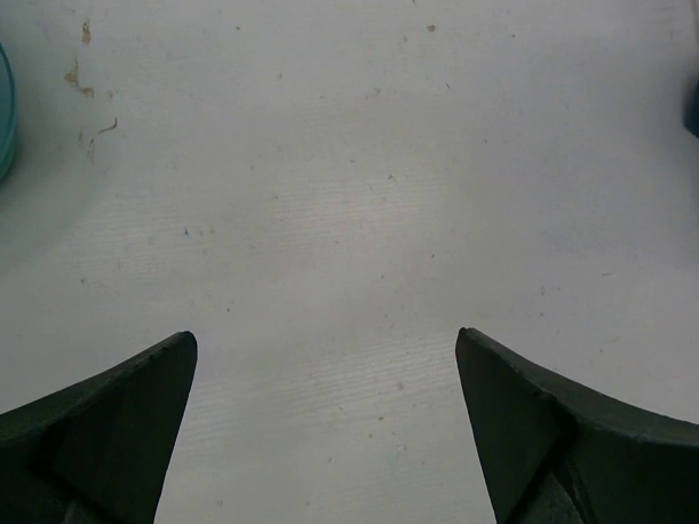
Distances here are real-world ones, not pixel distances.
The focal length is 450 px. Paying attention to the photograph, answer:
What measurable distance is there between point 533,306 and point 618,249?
0.310ft

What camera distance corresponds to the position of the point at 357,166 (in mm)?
344

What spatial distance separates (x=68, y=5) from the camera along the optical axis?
0.307 meters

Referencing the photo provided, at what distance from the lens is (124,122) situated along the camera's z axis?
314 mm

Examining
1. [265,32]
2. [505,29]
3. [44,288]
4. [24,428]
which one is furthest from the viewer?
[505,29]

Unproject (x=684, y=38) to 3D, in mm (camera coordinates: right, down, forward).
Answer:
(301, -201, 395)

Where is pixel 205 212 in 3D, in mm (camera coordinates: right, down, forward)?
(-105, -36, 325)

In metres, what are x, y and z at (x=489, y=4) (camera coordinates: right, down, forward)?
(0.114, -0.212, 0.362)

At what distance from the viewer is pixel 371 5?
1.131 feet

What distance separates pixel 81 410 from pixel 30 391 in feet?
0.936

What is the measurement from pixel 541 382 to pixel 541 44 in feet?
1.198

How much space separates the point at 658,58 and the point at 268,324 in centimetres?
40.9

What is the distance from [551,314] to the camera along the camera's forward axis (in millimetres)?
374

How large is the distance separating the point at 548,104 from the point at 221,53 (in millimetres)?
267

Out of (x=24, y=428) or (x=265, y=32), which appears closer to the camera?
(x=24, y=428)

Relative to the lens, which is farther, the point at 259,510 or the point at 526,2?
the point at 526,2

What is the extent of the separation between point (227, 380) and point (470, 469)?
21.0 centimetres

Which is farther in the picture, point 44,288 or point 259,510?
point 259,510

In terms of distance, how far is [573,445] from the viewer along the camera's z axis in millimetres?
74

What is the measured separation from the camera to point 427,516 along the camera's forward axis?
0.356 metres

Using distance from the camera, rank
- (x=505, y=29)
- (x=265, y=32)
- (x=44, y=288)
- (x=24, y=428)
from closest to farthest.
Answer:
(x=24, y=428) → (x=44, y=288) → (x=265, y=32) → (x=505, y=29)

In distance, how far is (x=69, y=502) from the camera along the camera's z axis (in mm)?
79

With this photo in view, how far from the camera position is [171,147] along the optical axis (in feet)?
1.050
